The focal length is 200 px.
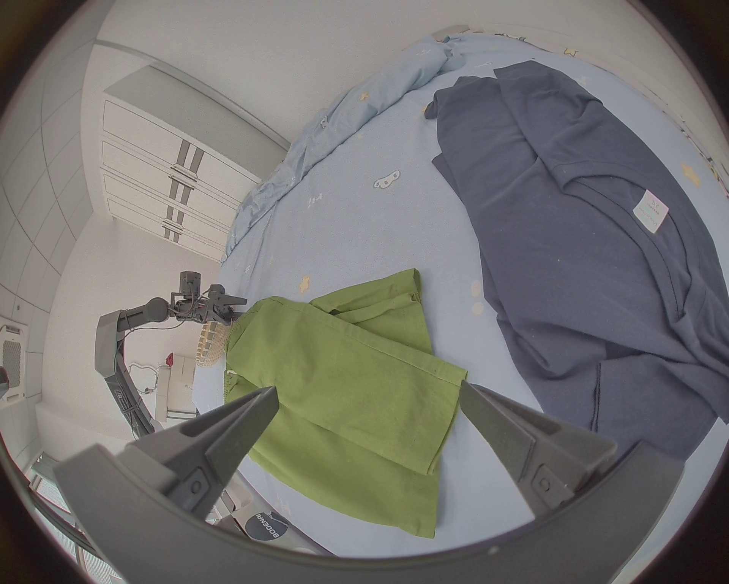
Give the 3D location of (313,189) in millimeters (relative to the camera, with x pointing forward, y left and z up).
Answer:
(496, 137, 282)

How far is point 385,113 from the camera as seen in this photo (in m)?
0.416

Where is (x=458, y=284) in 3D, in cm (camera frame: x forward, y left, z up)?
(17.7, -9.1, 0.8)

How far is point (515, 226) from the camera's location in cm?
14.5

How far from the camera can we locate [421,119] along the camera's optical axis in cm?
30.3

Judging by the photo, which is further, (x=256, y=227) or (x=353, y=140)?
(x=256, y=227)

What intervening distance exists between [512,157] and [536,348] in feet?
0.674

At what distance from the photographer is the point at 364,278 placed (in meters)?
0.261

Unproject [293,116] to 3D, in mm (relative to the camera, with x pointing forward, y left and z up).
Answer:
(1165, 546, 1375)

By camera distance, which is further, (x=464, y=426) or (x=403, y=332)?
(x=403, y=332)

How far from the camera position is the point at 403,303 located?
19.0 centimetres

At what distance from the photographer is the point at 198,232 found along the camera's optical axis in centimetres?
161.4

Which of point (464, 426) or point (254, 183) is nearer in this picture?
point (464, 426)

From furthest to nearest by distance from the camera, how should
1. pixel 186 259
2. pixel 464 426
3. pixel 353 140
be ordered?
pixel 186 259 > pixel 353 140 > pixel 464 426

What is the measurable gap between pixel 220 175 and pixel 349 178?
1.368 meters

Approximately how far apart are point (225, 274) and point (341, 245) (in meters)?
1.027

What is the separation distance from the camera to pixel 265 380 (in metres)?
0.274

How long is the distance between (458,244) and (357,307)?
0.133 m

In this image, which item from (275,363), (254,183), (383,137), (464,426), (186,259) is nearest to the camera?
(464,426)

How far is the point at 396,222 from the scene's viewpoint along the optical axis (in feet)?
0.845

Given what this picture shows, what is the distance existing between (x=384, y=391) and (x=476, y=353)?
9.2cm

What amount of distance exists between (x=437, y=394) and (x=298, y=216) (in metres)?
0.509

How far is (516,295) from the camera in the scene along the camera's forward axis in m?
0.125
